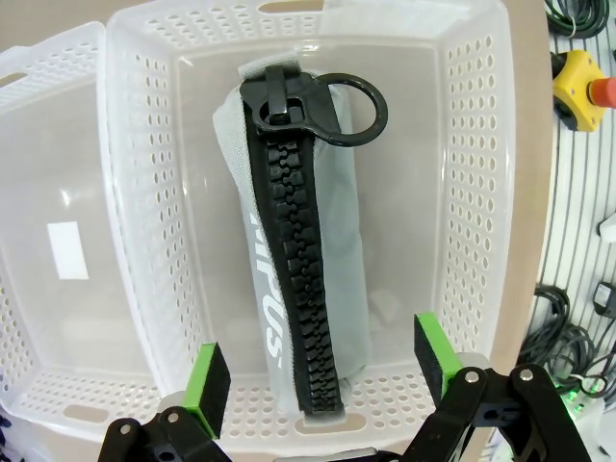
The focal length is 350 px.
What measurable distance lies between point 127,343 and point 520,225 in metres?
0.35

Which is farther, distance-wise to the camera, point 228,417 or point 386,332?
point 386,332

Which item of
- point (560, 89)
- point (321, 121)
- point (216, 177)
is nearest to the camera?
point (321, 121)

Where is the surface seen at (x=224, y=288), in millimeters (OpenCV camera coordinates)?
(-64, 39, 258)

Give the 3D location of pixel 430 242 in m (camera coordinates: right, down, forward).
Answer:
(0.091, 0.004, 0.253)

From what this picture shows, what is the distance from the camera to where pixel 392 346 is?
278 millimetres

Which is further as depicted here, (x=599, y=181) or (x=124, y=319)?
(x=599, y=181)

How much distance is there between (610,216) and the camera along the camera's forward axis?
15.34 inches

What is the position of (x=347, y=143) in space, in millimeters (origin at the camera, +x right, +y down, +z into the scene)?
(16, -39, 144)

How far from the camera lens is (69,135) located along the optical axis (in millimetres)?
217

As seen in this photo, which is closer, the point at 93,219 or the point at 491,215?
the point at 491,215

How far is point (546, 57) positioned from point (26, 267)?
49.0cm

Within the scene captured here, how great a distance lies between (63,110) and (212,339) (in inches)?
8.73

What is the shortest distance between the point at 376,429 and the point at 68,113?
333mm

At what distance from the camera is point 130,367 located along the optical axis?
10.95 inches

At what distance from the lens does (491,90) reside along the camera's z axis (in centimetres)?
16.5

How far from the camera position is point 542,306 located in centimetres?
43.2

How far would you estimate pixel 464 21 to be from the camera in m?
0.16

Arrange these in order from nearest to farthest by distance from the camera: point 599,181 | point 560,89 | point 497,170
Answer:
1. point 497,170
2. point 560,89
3. point 599,181

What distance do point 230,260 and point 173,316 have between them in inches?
2.34

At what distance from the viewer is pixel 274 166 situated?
14.4 cm

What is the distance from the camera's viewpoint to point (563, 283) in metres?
0.42

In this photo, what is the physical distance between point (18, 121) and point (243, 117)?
229 millimetres
